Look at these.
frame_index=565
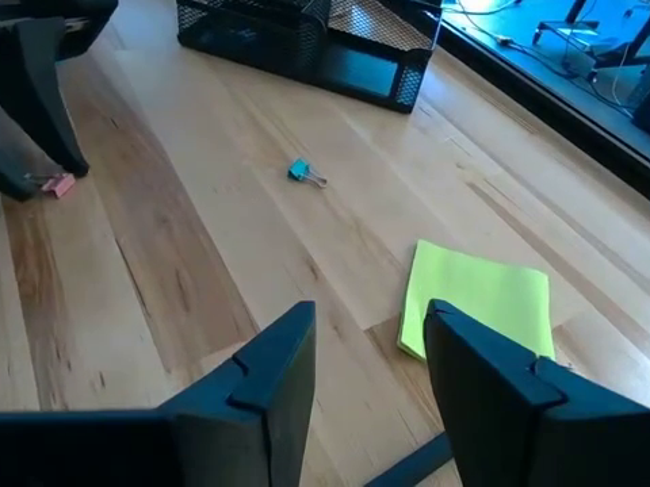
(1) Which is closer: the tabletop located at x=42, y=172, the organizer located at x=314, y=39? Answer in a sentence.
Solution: The tabletop is nearer the lens.
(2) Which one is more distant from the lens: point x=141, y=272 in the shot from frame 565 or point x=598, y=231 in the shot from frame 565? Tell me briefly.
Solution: Point x=598, y=231 in the shot from frame 565, by depth.
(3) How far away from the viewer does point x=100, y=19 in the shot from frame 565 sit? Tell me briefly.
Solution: Maybe 250 mm.
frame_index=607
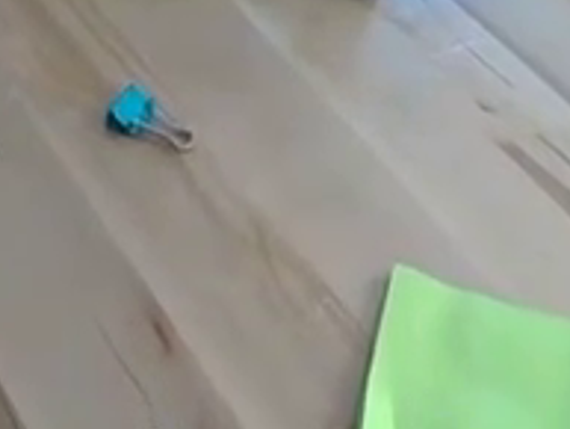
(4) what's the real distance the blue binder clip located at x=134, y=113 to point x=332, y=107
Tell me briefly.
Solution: Around 66 mm, point to point.
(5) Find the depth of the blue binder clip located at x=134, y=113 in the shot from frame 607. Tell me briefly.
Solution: Depth: 275 mm.
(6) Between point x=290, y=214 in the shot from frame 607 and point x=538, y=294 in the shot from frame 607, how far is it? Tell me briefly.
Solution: Looks like 71 mm.
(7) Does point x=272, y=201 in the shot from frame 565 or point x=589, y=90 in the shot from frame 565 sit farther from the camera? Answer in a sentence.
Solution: Point x=589, y=90 in the shot from frame 565 is further away.
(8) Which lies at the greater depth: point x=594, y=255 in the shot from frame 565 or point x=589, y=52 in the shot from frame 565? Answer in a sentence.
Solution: It's point x=589, y=52 in the shot from frame 565.
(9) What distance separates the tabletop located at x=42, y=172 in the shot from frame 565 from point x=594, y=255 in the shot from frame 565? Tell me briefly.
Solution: Best guess: 334 mm.
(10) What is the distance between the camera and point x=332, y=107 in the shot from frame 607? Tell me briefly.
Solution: About 308 mm.
